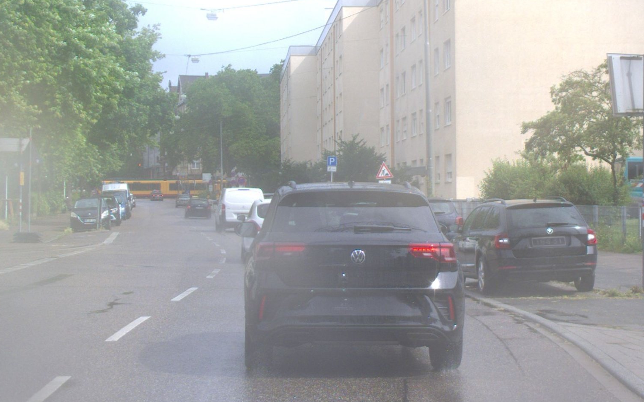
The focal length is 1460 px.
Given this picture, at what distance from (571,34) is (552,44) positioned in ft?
3.23

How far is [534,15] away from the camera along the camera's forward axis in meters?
68.9

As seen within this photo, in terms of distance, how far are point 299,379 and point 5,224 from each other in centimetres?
5080

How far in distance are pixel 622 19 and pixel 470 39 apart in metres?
7.20

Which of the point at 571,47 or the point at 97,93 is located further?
the point at 571,47

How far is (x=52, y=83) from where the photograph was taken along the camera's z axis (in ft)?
169

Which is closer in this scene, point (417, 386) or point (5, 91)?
point (417, 386)

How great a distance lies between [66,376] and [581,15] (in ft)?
197

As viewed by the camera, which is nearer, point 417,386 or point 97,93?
point 417,386

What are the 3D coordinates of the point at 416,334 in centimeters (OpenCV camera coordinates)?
(70, 100, 1094)

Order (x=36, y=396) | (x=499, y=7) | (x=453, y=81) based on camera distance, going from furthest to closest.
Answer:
(x=453, y=81)
(x=499, y=7)
(x=36, y=396)

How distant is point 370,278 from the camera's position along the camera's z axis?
10934 millimetres

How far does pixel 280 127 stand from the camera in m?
11.1

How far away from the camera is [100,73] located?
50.2 m

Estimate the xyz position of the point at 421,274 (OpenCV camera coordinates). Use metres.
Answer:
(0.75, 0.55, 11.05)

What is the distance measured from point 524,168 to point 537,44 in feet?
48.0

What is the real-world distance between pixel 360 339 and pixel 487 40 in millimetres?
58873

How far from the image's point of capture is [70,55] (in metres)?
51.3

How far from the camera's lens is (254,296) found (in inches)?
433

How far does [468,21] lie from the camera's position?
6872 centimetres

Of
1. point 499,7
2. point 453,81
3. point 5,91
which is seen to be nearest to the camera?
point 5,91

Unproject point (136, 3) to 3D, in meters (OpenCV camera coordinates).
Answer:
(-9.67, -10.27, 76.22)

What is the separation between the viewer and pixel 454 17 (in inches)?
2870
